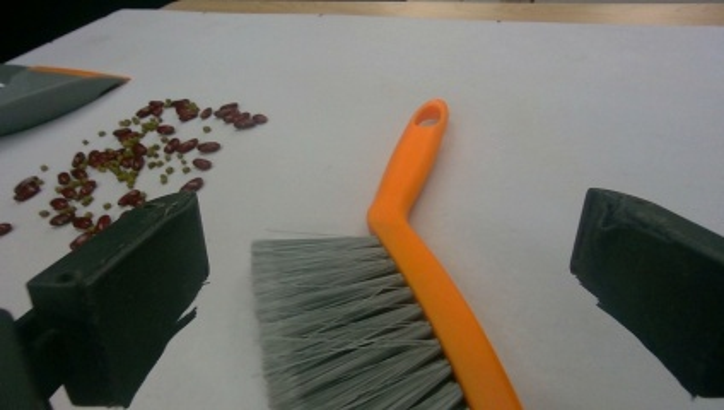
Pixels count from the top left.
The distance from the surface at (195, 31) to the surface at (629, 376) is 53.2 centimetres.
A string stretched from the surface at (236, 217) to the surface at (496, 98) would measure 18.8 centimetres.
The distance from the camera to the surface at (338, 363) is 13.8 centimetres.
Judging by eye, the surface at (692, 243) is 6.3 centimetres from the camera.
Looking at the surface at (212, 267) and the surface at (629, 376), the one further back is the surface at (212, 267).
